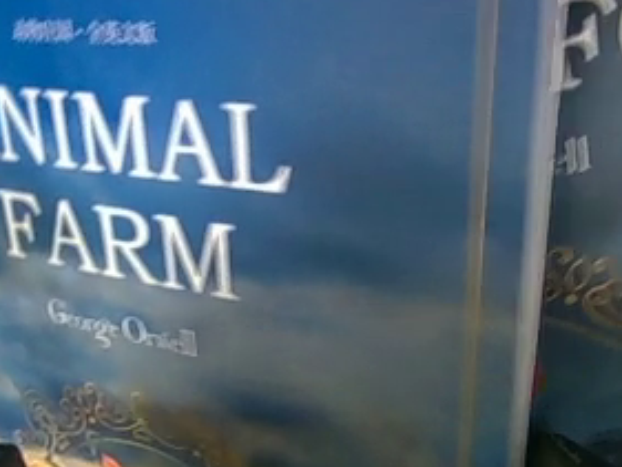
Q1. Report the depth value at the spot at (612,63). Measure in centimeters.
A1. The depth is 12.0 centimetres.

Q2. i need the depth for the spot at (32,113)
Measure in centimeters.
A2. Close to 14.9 centimetres.

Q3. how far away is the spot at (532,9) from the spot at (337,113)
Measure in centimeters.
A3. ~2.9 centimetres

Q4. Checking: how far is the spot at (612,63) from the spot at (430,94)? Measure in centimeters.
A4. approx 2.6 centimetres

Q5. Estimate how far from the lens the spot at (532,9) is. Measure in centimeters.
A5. The spot at (532,9) sits about 10.8 centimetres away.

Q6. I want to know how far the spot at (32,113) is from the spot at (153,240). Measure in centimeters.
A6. approx 3.0 centimetres

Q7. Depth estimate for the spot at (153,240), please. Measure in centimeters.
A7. About 14.5 centimetres from the camera.

